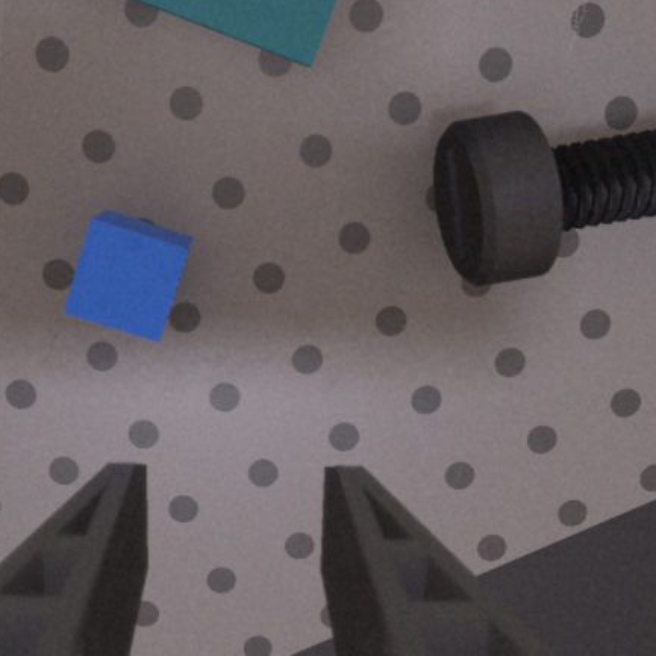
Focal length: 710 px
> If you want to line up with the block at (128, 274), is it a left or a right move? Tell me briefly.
From what I can see, left.
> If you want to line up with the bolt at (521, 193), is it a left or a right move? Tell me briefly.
From what I can see, right.
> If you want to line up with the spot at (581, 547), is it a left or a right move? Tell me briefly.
From what I can see, right.
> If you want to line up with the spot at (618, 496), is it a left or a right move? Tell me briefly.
From what I can see, right.
